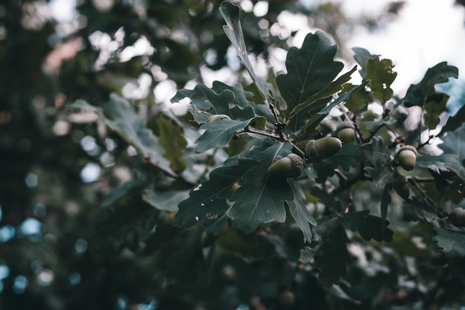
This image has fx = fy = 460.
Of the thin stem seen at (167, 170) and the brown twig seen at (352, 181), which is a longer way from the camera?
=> The thin stem
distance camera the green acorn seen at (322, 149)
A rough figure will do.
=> Approx. 299 millimeters
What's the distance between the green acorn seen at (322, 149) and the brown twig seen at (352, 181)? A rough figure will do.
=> Approx. 76 millimeters
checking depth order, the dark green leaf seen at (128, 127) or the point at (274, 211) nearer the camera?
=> The point at (274, 211)
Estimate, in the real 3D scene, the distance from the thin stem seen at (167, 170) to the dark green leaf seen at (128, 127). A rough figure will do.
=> Approx. 66 millimeters
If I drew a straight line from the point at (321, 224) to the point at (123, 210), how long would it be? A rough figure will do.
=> Approx. 182 millimeters
